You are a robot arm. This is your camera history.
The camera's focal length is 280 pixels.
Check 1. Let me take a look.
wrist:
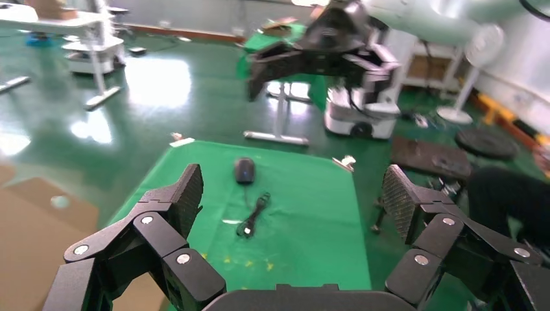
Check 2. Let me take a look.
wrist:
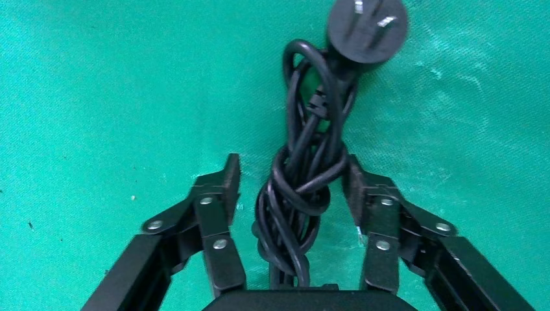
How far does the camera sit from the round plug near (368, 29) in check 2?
I'd say 120 millimeters.
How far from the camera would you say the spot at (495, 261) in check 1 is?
Its depth is about 93 millimeters.
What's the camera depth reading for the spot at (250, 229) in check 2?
About 182 millimeters.
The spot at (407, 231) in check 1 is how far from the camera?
Depth: 125 millimeters.
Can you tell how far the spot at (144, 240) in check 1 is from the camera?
About 96 millimeters from the camera.
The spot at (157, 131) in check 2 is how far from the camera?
Around 174 millimeters.
